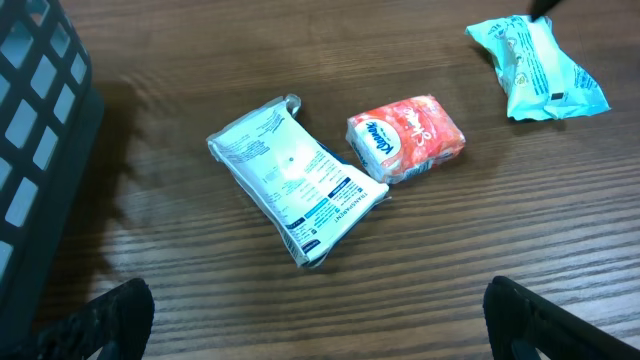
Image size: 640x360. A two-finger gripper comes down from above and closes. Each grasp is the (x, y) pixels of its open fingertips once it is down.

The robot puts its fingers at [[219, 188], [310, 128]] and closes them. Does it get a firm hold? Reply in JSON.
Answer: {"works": true}

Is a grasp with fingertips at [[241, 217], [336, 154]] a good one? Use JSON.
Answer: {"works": true}

